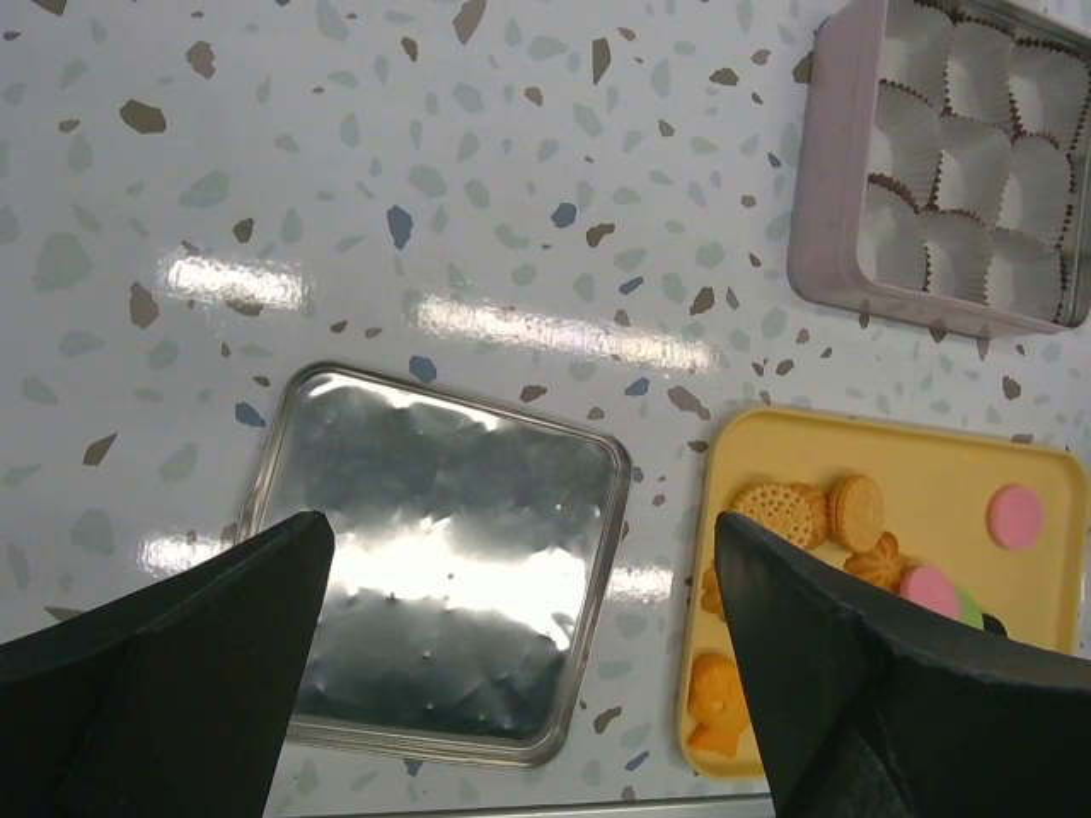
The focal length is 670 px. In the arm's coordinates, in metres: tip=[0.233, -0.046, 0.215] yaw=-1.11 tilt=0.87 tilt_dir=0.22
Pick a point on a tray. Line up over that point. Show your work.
Tray: at (474, 512)
Spot straight below the gripper: (428, 460)
Error right in the image: about 0.024 m
Error up in the image: about -0.028 m
Image right, in the arm's axes = (cos(yaw), sin(yaw)) = (cos(-1.11), sin(-1.11)) = (0.445, -0.896)
Image up, in the arm's axes = (-sin(yaw), cos(yaw)) = (0.896, 0.445)
Move = error right * image right + error up * image up = 0.024 * (0.445, -0.896) + (-0.028) * (0.896, 0.445) = (-0.014, -0.034) m
Goal = tip + move = (0.233, -0.046) + (-0.014, -0.034) = (0.219, -0.080) m
Distance to move = sqrt((-0.014)^2 + (-0.034)^2) = 0.037 m
Lined up already (within 0.02 m)? 0.037 >= 0.02, so no
